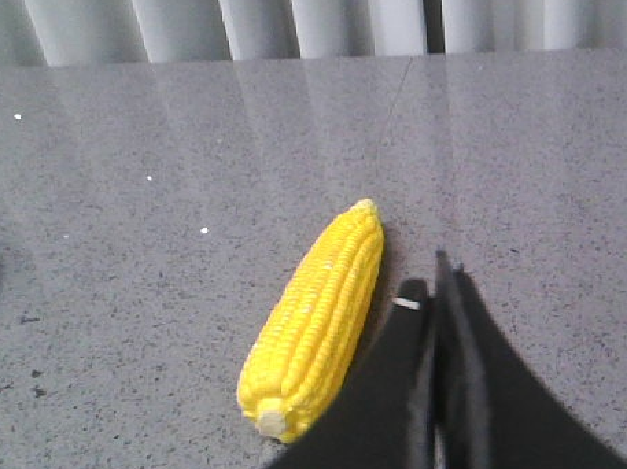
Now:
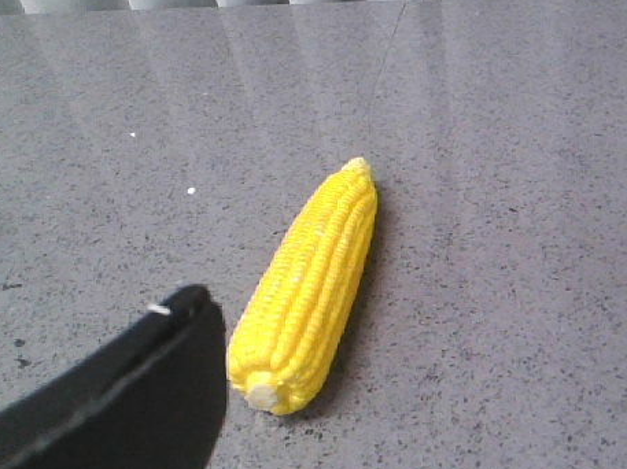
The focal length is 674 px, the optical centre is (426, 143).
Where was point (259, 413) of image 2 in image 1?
[268, 441]
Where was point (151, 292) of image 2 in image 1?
[164, 326]
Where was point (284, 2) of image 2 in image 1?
[296, 56]
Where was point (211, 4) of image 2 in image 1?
[227, 58]
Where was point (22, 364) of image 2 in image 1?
[38, 393]
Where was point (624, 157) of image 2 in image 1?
[622, 202]
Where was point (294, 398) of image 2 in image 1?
[301, 425]
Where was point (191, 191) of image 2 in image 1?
[204, 231]
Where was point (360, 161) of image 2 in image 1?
[367, 202]
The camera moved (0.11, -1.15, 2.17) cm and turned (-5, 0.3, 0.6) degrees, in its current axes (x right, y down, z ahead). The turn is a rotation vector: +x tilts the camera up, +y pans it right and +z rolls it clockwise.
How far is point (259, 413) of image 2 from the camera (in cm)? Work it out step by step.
Match in image 1: (268, 441)
Lens distortion: small
With the camera's turn undone = (268, 441) rotated by (5, -0.3, -0.6) degrees = (272, 375)
Disparity in y = 375 − 413 = -38 px
Pixels from centre = 375 − 143 = 232 px
Depth = (focal length × move down − pixels from centre × move ahead) ÷ disparity = (674 × (-1.15) − 232 × 2.17) ÷ (-38) = (-775.1 − 503.44) ÷ (-38) = -1278.54 ÷ (-38) = 33.6 cm
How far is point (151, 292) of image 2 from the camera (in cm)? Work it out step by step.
Match in image 1: (164, 326)
Lens distortion: small
With the camera's turn undone = (164, 326) rotated by (5, -0.3, -0.6) degrees = (167, 267)
Disparity in y = 267 − 292 = -25 px
Pixels from centre = 267 − 143 = 124 px
Depth = (focal length × move down − pixels from centre × move ahead) ÷ disparity = (674 × (-1.15) − 124 × 2.17) ÷ (-25) = (-775.1 − 269.08) ÷ (-25) = -1044.18 ÷ (-25) = 41.8 cm
